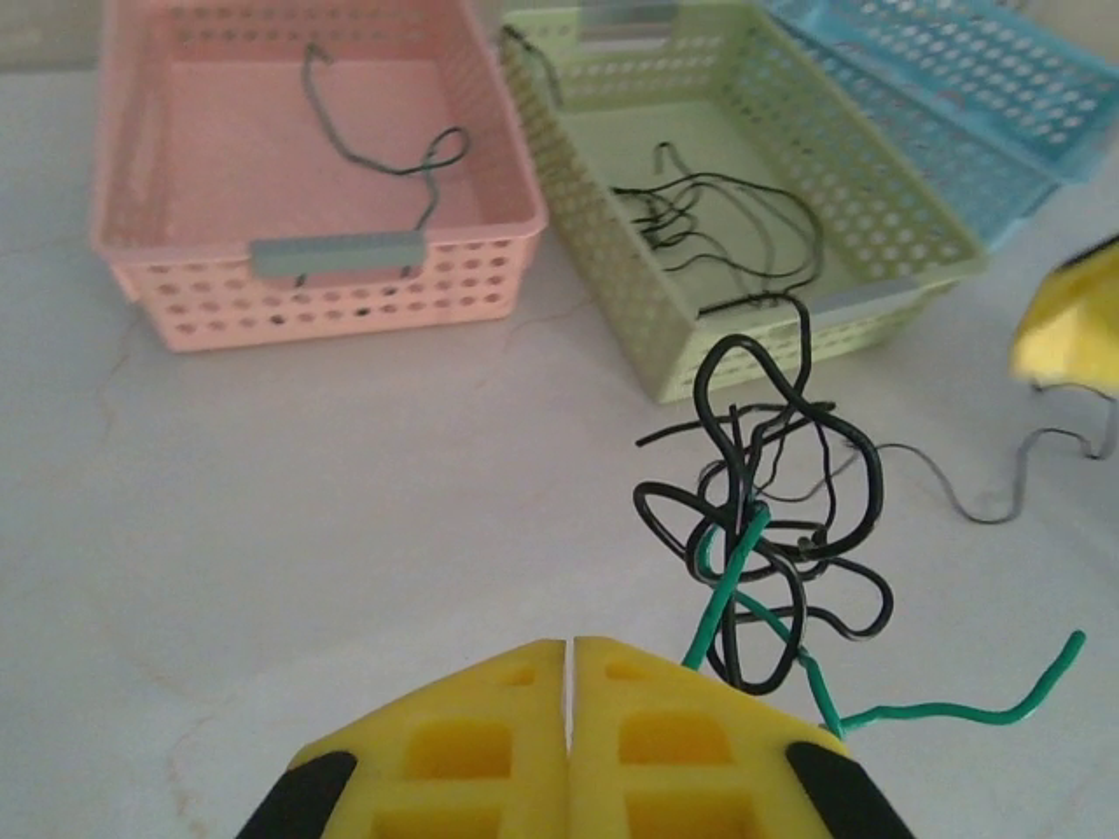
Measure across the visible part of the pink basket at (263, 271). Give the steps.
Physical size ≈ 20.7 cm
Edges: (97, 175), (532, 175)
Size in the image = 532 − 97 = 435 px
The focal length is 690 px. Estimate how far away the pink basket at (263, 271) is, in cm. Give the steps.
Distance = focal length × physical size / size in the image = 690 × 20.7 / 435 = 32.8 cm
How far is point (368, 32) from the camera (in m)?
0.509
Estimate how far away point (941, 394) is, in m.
0.444
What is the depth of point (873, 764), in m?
0.314
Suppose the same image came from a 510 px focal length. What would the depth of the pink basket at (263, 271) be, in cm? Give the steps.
Distance = focal length × physical size / size in the image = 510 × 20.7 / 435 = 24.3 cm
